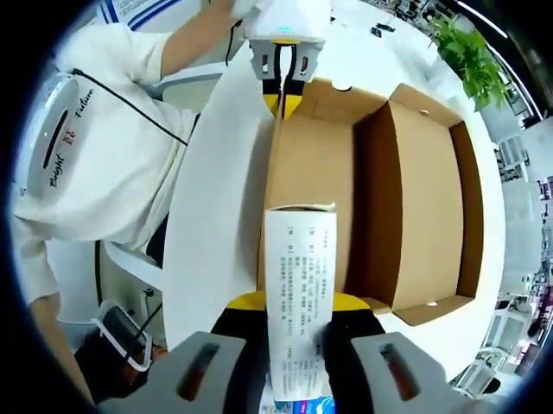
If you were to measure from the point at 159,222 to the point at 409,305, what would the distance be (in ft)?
1.47

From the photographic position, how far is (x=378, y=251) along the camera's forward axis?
21.3 centimetres

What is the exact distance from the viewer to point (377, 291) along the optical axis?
197mm

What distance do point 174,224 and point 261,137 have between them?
191 mm

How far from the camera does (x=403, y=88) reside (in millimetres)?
170

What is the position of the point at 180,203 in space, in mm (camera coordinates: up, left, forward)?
(10, 166, 240)

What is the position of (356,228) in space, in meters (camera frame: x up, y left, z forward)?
(-0.028, -0.102, 0.265)

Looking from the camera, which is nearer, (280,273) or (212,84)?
(280,273)

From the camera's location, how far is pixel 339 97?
0.697 ft

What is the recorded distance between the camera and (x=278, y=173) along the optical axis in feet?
0.85

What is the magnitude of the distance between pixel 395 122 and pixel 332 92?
94 mm

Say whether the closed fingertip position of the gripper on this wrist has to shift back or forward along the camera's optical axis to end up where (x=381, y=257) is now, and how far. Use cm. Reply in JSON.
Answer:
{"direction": "forward", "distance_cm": 7.6}

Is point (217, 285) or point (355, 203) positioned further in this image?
point (355, 203)

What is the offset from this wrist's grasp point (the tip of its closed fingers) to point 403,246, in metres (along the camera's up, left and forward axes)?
(0.015, -0.114, 0.044)

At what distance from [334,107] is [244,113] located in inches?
5.92

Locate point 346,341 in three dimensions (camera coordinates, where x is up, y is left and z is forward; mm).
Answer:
(-53, -23, 56)

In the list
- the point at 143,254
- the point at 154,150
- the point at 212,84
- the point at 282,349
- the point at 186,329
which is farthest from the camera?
the point at 212,84

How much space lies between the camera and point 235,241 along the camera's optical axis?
9.62 inches

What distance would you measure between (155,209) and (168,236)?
0.11 m

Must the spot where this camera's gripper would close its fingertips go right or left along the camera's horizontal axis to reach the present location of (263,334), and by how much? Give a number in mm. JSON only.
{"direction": "left", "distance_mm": 22}

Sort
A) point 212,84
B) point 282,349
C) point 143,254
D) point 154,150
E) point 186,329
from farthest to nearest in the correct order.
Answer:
point 212,84
point 143,254
point 154,150
point 186,329
point 282,349

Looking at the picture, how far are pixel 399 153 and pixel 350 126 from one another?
12.4 centimetres

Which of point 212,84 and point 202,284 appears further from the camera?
point 212,84

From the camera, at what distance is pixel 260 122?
27.6cm

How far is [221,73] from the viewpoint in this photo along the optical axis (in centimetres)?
35.7

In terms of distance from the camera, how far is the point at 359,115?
0.24m

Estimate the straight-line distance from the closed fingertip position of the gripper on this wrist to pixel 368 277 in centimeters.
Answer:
14.1
